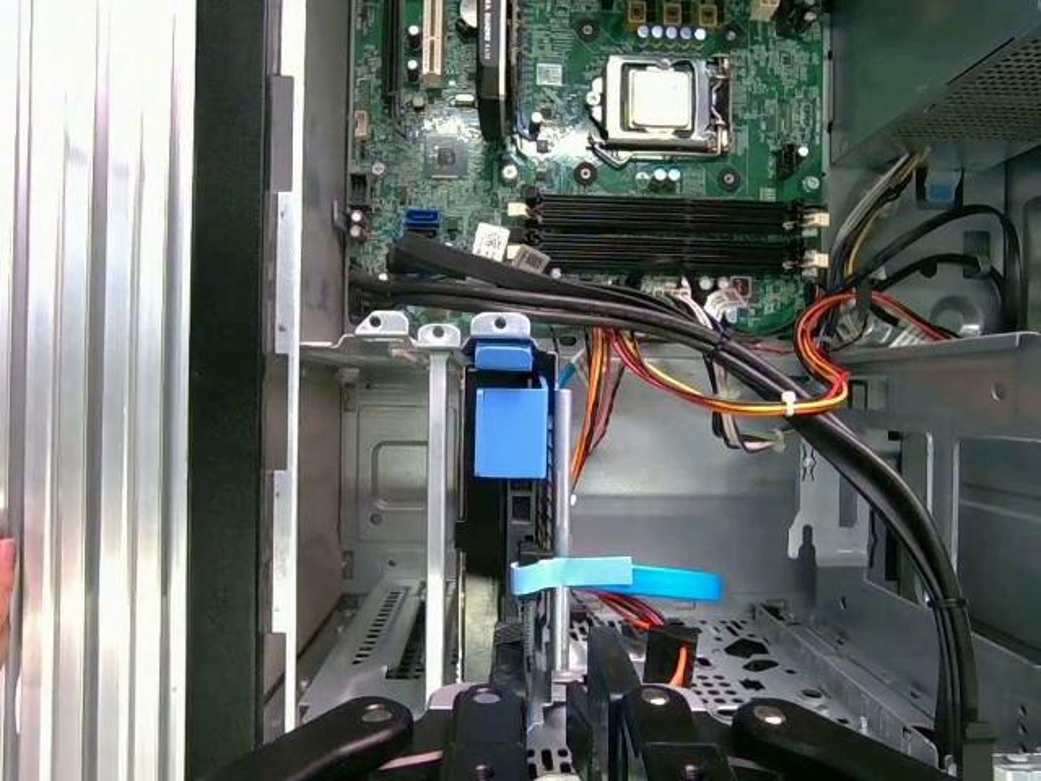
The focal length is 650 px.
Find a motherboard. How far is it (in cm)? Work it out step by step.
Pixel: (635, 142)
Opposite edges: (350, 166), (823, 166)
Span in the image = 823 - 350 = 473 px
Physical span: about 24.4 cm
Depth = focal length * physical span / span in the image = 650 * 24.4 / 473 = 33.5 cm
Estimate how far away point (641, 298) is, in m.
0.273
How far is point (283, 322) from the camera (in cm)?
17.4
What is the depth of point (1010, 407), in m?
0.209
